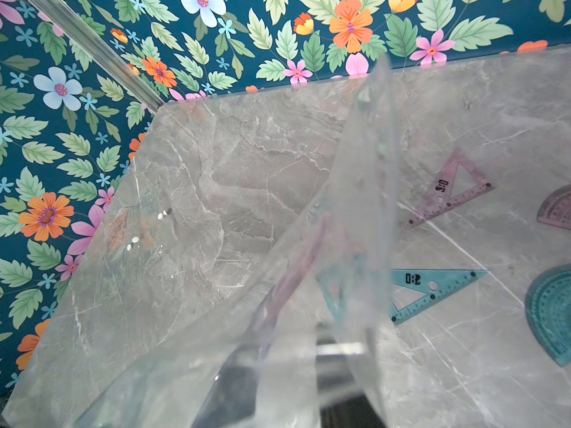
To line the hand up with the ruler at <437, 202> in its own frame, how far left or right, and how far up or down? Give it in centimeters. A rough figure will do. You'd move 20 centimeters to the right and 6 centimeters down.
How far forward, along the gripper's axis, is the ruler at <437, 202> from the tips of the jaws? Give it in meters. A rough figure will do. Approximately 0.22 meters.
